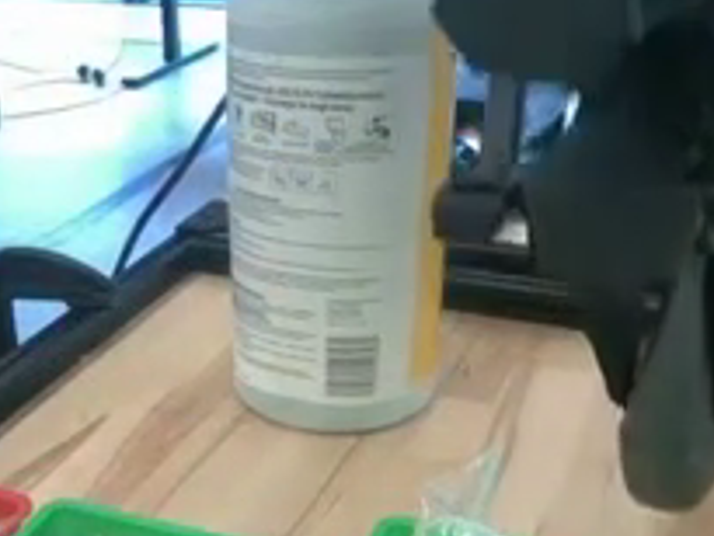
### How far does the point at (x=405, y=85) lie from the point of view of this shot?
about 20.0 inches

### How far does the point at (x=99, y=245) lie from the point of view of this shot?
about 123.9 inches

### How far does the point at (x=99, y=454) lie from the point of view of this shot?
about 21.2 inches

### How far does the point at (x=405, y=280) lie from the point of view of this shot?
about 21.4 inches

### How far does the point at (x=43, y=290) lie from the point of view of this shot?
about 26.0 inches

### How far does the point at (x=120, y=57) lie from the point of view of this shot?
about 194.7 inches

